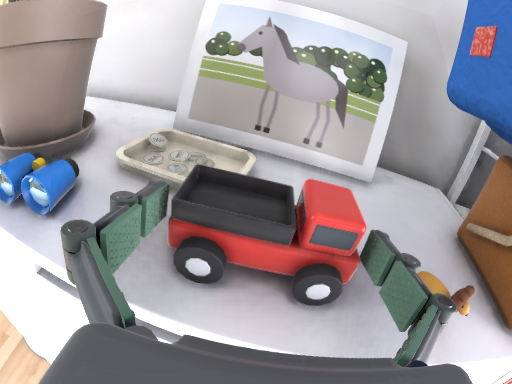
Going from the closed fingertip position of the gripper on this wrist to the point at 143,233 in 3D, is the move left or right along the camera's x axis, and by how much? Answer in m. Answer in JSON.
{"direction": "left", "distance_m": 0.073}

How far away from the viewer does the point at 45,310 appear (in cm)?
19.9

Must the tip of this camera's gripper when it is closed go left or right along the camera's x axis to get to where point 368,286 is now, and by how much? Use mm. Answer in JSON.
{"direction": "right", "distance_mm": 79}

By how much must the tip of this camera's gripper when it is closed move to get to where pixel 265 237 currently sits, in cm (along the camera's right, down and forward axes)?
(-0.4, 0.5, -2.1)

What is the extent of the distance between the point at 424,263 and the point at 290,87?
0.889ft

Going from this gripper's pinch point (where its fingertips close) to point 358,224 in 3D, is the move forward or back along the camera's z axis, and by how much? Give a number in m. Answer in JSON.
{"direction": "back", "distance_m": 0.028}

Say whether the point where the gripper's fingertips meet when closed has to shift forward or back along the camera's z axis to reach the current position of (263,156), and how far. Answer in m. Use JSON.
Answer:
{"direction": "forward", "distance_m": 0.182}

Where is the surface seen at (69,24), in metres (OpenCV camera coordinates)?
(-0.180, -0.162, 0.169)

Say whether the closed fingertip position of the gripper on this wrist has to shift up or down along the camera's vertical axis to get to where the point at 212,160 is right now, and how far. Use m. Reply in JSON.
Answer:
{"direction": "up", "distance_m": 0.057}

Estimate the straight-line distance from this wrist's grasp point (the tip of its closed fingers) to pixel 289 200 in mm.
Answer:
20

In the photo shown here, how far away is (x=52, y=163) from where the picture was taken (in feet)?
0.569

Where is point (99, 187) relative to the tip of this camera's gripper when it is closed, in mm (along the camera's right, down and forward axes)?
(-156, -25, 45)

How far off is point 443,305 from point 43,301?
1.053 feet

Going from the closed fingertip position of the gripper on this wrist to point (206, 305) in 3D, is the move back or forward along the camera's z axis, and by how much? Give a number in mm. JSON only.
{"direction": "back", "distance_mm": 25}

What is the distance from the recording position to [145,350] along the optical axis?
3.6cm

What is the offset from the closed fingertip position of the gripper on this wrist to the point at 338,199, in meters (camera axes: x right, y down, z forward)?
(0.043, -0.016, -0.010)

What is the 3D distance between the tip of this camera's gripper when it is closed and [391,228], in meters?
0.172

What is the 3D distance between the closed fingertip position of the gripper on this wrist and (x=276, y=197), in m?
0.026

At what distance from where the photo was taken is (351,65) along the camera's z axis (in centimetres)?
31.2

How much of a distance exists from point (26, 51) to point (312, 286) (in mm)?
316
